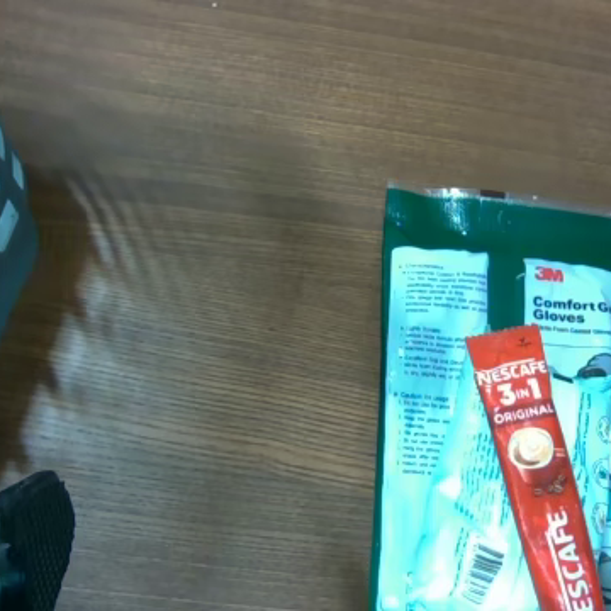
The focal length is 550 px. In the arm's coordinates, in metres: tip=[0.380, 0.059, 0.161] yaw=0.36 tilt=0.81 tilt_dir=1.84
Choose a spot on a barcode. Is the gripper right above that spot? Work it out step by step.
Barcode: pixel (487, 559)
Spot straight below the gripper: (321, 505)
Gap right in the picture: about 0.066 m
Gap up in the picture: about -0.020 m
Picture right, in the arm's axes = (cos(yaw), sin(yaw)) = (cos(0.36), sin(0.36)) = (0.936, 0.352)
Picture up, in the arm's axes = (-sin(yaw), cos(yaw)) = (-0.352, 0.936)
Move = gap right * picture right + gap up * picture up = 0.066 * (0.936, 0.352) + (-0.020) * (-0.352, 0.936) = (0.069, 0.005) m
Goal = tip + move = (0.380, 0.059) + (0.069, 0.005) = (0.449, 0.064) m
Distance to move = sqrt(0.069^2 + 0.005^2) = 0.069 m
Lined up (within 0.02 m)? 0.069 >= 0.02, so no
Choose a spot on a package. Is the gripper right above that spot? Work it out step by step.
Package: pixel (503, 262)
Spot straight below the gripper: (321, 505)
Gap right in the picture: about 0.091 m
Gap up in the picture: about 0.123 m
Picture right, in the arm's axes = (cos(yaw), sin(yaw)) = (cos(0.36), sin(0.36)) = (0.936, 0.352)
Picture up, in the arm's axes = (-sin(yaw), cos(yaw)) = (-0.352, 0.936)
Move = gap right * picture right + gap up * picture up = 0.091 * (0.936, 0.352) + 0.123 * (-0.352, 0.936) = (0.042, 0.147) m
Goal = tip + move = (0.380, 0.059) + (0.042, 0.147) = (0.422, 0.206) m
Distance to move = sqrt(0.042^2 + 0.147^2) = 0.153 m
Lined up (within 0.02 m)? 0.153 >= 0.02, so no
